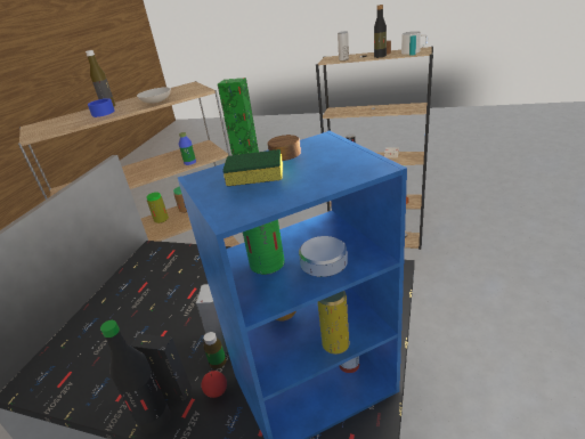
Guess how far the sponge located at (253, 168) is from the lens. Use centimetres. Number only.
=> 66.0
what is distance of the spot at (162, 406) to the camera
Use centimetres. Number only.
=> 89.6
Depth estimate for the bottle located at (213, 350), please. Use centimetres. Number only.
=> 100.5
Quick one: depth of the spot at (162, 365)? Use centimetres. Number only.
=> 90.5
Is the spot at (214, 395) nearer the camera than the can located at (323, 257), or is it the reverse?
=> can located at (323, 257)
